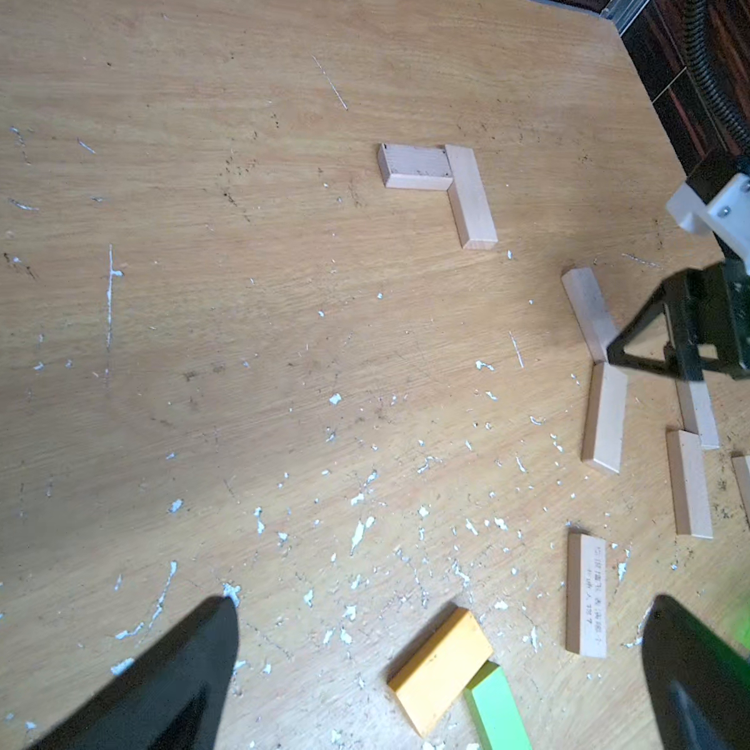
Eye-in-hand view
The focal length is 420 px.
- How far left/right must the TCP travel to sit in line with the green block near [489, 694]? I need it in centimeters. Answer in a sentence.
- Centering the tool tip on the green block near [489, 694] calls for a sideways translation of 3.5 cm to the right.
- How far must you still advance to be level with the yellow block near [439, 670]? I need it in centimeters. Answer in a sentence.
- The forward offset of the yellow block near [439, 670] from the gripper's fingertips along the approach axis is 8.5 cm.
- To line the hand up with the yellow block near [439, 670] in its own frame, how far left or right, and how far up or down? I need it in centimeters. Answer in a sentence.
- Aligning the claw with the yellow block near [439, 670] in the gripper's frame takes 0.5 cm to the right and 16.5 cm down.
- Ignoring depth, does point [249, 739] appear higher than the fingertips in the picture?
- No.
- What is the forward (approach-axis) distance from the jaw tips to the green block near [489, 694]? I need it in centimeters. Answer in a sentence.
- The gripper's remaining advance to be level with the green block near [489, 694] is 8.6 cm.
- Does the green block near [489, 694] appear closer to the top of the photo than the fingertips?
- No.
